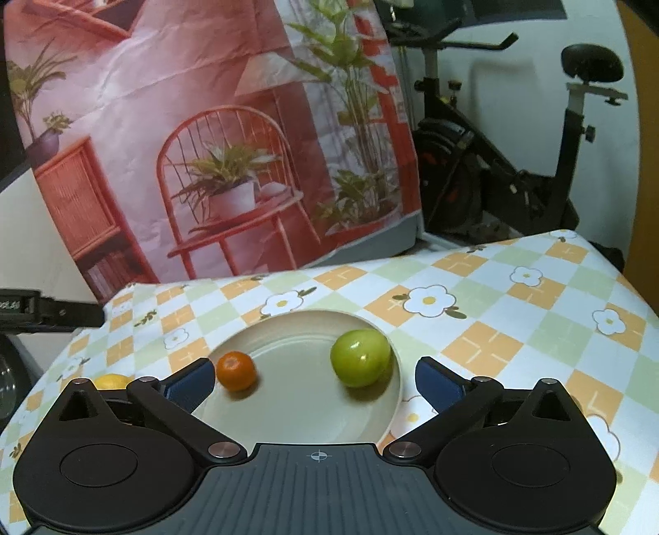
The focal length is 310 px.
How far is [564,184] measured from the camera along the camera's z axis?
66.8 centimetres

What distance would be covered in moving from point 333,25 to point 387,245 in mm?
874

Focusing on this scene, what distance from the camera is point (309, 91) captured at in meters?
0.831

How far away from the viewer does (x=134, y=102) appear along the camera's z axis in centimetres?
61.4

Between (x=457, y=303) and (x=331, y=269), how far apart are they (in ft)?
0.624

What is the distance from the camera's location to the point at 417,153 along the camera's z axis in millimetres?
1152

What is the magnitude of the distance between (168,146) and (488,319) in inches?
33.22

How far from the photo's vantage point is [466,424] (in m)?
0.063

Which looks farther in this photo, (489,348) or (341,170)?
(341,170)

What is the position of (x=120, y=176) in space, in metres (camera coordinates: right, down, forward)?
(-0.536, -0.307, 0.681)

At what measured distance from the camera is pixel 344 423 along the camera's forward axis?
216 mm

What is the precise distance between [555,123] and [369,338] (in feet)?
3.915

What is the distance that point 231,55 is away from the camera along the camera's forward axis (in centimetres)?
67.9

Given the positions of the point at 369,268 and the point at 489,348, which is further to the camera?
the point at 369,268

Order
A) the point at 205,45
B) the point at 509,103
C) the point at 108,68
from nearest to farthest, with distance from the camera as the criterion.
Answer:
the point at 108,68
the point at 205,45
the point at 509,103

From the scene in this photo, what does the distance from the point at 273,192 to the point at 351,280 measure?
626 mm

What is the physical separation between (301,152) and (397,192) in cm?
42.6

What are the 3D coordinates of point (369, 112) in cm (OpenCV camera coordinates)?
(18.7, -61.9, 94.5)

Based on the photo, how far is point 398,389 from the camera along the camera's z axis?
0.202 metres

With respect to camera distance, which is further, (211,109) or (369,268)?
(211,109)

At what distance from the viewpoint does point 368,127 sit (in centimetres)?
96.9

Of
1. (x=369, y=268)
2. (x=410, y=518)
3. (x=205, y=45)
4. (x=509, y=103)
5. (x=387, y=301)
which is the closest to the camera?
(x=410, y=518)

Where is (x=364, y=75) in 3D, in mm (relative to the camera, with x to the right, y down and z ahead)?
(169, -742, 878)
